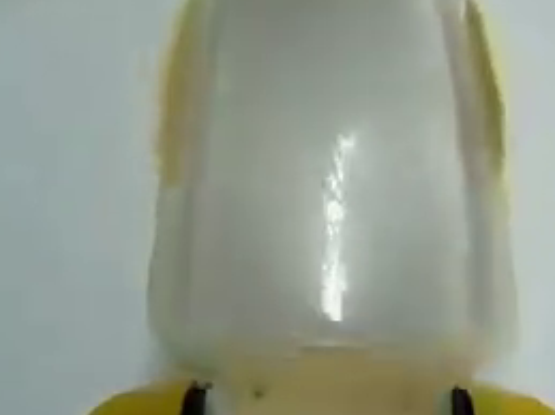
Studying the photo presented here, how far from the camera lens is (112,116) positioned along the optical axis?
163mm

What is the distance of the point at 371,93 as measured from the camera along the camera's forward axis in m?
0.153

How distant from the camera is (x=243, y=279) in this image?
135 mm

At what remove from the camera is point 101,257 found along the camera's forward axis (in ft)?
0.476

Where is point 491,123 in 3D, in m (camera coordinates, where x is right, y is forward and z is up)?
(0.076, 0.148, 0.030)

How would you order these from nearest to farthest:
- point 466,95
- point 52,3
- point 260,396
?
point 260,396
point 466,95
point 52,3

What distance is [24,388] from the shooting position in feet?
0.433

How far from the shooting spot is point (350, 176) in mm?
143

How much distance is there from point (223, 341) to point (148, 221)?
0.048m

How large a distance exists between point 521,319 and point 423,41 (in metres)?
0.108

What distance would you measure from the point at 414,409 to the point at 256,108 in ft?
0.362

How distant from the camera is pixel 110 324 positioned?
138 millimetres

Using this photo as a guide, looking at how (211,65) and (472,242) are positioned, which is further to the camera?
(211,65)

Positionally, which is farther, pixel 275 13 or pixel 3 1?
pixel 3 1

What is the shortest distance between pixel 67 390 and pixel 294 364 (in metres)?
0.077

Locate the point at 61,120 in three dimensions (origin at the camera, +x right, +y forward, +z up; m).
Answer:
(-0.087, 0.164, 0.034)

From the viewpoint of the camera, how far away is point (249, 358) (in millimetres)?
127

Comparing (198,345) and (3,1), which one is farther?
(3,1)

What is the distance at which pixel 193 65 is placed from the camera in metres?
0.164

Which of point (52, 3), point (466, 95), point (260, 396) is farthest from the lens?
point (52, 3)

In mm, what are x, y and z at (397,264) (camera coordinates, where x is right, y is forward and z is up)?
(36, 133, -17)

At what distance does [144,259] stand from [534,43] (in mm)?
176

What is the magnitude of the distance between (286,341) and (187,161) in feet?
0.219
